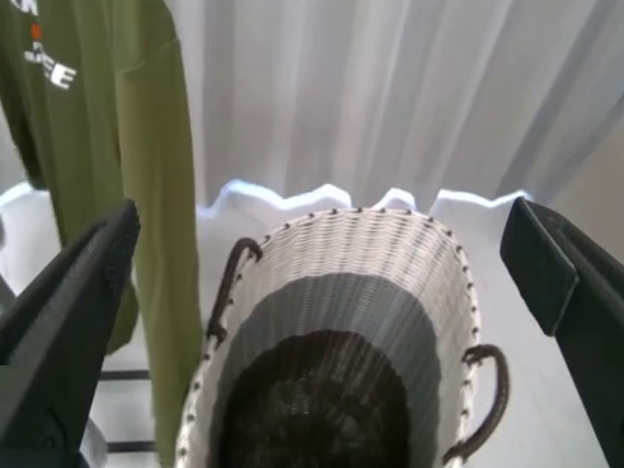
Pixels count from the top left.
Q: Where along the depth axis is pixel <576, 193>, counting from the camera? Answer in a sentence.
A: Pixel <576, 193> appears at a camera distance of 118.4 cm.
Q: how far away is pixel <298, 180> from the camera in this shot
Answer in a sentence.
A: Seen from the camera, pixel <298, 180> lies at a depth of 138.3 cm.
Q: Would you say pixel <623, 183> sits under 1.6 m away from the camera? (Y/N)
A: Y
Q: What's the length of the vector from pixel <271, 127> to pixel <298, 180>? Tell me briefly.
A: Straight-line distance, pixel <271, 127> to pixel <298, 180>: 19.3 cm.
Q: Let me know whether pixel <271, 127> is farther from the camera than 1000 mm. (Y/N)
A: Y
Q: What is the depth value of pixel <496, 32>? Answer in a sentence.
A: The range from the camera to pixel <496, 32> is 111.4 cm.
